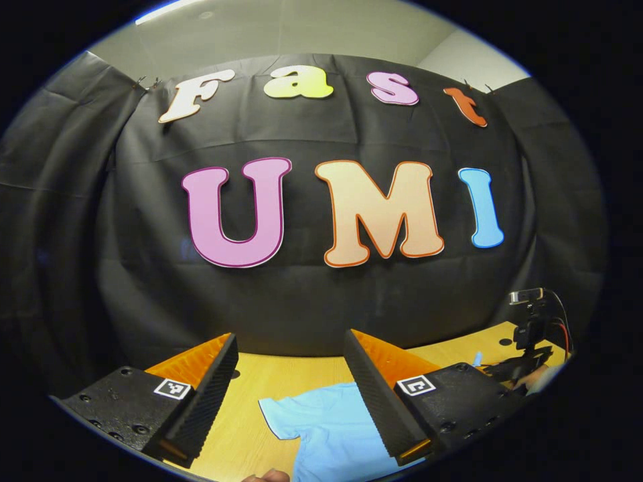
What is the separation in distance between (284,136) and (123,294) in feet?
2.563

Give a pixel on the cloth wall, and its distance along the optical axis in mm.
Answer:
[290,301], 505 mm

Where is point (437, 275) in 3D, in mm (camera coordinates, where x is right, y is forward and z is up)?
(317, 516, -102)

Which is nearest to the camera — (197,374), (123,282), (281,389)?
(197,374)

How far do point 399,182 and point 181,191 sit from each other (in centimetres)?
60.3

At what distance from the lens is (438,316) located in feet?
1.731

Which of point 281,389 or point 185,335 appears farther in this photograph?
point 185,335

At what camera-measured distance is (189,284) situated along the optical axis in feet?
1.602

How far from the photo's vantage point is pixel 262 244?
488 millimetres

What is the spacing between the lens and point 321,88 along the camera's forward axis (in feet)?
1.845

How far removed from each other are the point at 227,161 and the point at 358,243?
431 mm

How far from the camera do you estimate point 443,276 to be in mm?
517

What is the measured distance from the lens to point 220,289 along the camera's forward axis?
0.494m

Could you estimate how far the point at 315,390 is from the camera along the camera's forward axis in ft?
1.199

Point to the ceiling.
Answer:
(246, 36)

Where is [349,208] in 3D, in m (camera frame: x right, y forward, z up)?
(0.068, 0.506, 0.088)

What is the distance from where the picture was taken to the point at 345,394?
34.1cm

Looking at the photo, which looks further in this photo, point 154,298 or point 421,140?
point 421,140

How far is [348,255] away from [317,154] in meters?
0.305
